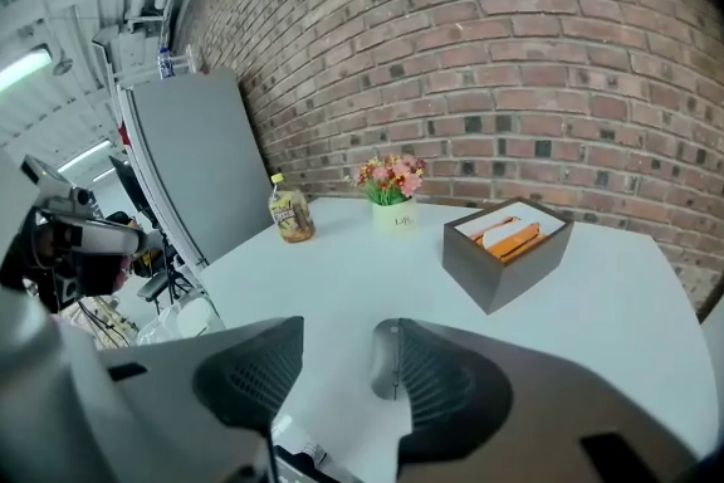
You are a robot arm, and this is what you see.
Distance of the yellow-capped bottle at x=287, y=203 from the lens (millimeters)? Return JSON.
=> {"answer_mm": 495}
Give me a length estimate for the yellow-capped bottle at x=287, y=203. Measure in millimeters. Return JSON.
=> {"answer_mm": 197}
Quick one: is the yellow-capped bottle at x=287, y=203 under 220 millimetres wide? Return JSON.
=> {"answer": true}
